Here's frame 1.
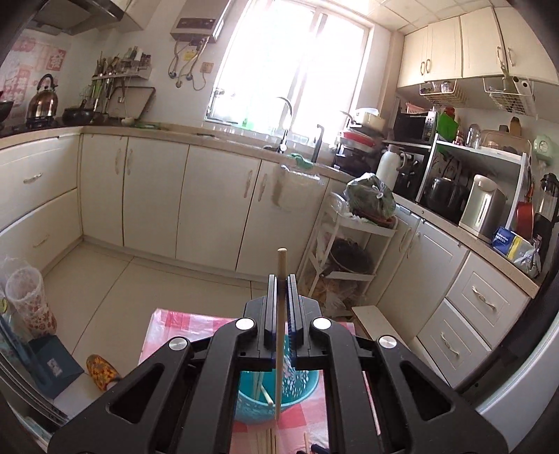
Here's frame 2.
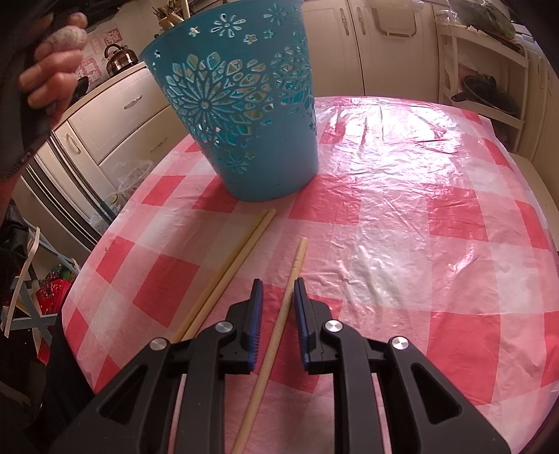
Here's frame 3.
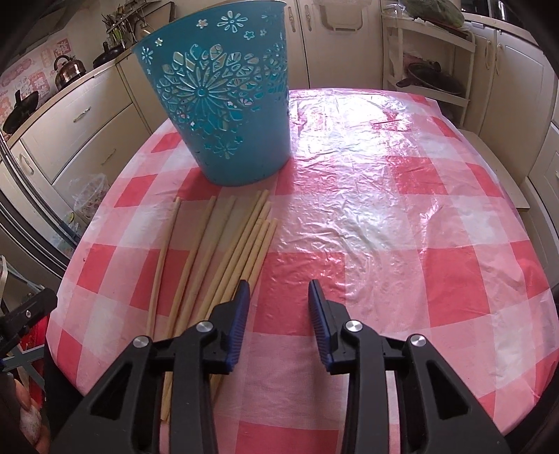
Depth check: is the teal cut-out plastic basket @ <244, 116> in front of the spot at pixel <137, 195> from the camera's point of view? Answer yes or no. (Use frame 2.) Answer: Yes
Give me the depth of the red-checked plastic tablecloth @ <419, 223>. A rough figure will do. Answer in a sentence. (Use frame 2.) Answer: The z-distance from the camera to the red-checked plastic tablecloth @ <419, 223> is 5 inches.
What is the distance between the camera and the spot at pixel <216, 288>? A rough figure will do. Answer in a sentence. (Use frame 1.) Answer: The spot at pixel <216, 288> sits 46 inches from the camera.
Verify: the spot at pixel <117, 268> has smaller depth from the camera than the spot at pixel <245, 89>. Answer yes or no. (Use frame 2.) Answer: No
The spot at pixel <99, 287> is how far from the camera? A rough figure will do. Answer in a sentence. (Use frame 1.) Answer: The camera is separated from the spot at pixel <99, 287> by 32 inches.
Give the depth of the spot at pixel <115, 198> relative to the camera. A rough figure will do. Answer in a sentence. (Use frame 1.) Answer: The range from the camera to the spot at pixel <115, 198> is 38 inches.
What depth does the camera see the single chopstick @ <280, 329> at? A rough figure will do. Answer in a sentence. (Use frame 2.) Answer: The distance between the lens and the single chopstick @ <280, 329> is 5 inches.
